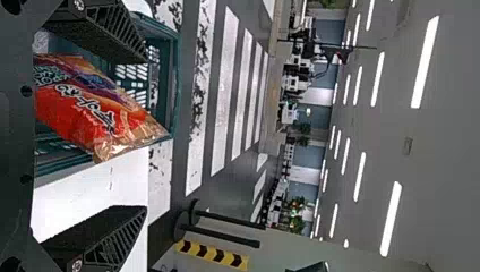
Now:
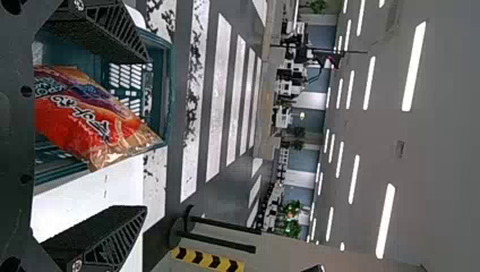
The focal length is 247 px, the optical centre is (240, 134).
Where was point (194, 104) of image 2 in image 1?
[200, 99]
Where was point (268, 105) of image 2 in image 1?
[275, 101]
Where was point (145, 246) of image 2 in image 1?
[150, 239]
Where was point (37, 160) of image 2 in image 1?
[41, 151]
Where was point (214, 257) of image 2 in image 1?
[218, 251]
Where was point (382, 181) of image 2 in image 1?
[388, 180]
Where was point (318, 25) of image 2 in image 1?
[326, 20]
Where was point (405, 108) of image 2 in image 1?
[414, 105]
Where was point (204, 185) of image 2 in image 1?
[209, 179]
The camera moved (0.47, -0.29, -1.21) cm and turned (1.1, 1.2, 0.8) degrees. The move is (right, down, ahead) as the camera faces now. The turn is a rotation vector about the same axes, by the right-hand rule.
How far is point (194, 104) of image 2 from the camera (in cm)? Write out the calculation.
Match in image 1: (200, 99)
Lens distortion: small
With the camera's turn undone = (200, 99) rotated by (-1.1, -1.2, -0.8) degrees = (194, 104)
Shift in x = 194 - 194 = 0 px, too small to triangulate
Depth ≈ 271.2 cm
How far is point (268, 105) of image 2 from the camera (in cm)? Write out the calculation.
Match in image 1: (275, 101)
Lens distortion: small
With the camera's turn undone = (275, 101) rotated by (-1.1, -1.2, -0.8) degrees = (269, 105)
Shift in x = 269 - 268 = 1 px, too small to triangulate
Depth ≈ 715.4 cm
